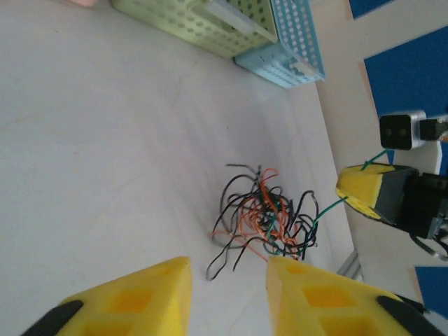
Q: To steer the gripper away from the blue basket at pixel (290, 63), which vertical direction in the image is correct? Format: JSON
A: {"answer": "down"}
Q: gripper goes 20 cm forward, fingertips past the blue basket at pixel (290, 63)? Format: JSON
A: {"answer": false}
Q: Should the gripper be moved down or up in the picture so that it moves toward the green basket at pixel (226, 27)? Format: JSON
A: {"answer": "up"}
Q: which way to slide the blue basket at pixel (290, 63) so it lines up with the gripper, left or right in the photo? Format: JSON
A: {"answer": "left"}
